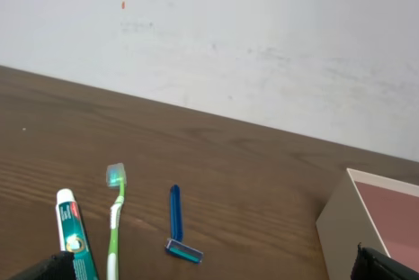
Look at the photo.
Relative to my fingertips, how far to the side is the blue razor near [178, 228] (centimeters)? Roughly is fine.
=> Left by 3 centimeters
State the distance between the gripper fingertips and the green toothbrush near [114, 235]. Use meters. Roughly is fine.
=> 0.22 meters
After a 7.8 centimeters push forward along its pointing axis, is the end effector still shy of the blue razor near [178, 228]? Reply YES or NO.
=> YES
